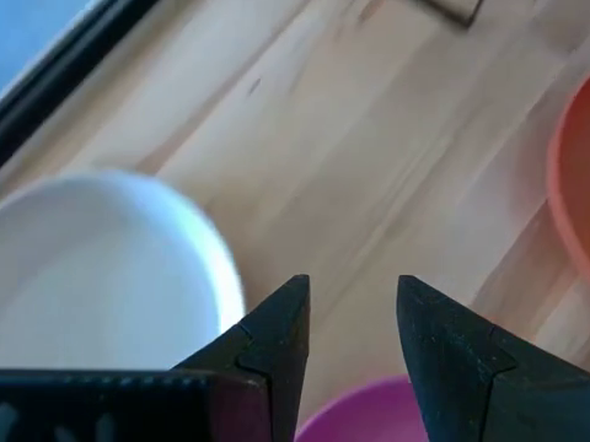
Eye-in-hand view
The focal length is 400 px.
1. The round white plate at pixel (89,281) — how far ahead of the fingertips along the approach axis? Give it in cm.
About 14.6 centimeters
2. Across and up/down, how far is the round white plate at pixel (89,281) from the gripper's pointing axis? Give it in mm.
Left 171 millimeters and down 75 millimeters
